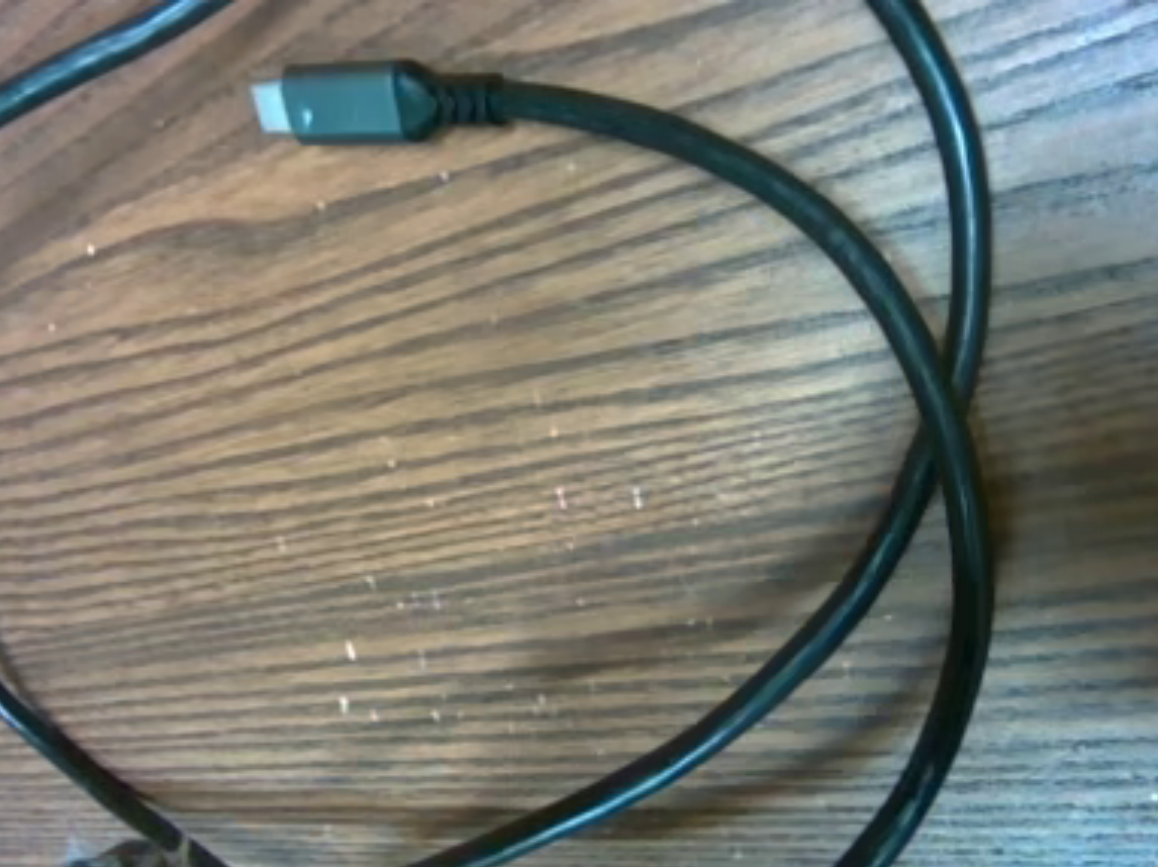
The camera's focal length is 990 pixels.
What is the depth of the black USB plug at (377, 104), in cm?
13.2
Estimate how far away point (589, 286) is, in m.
0.14
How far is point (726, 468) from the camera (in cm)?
13.9
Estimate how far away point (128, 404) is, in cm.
18.3
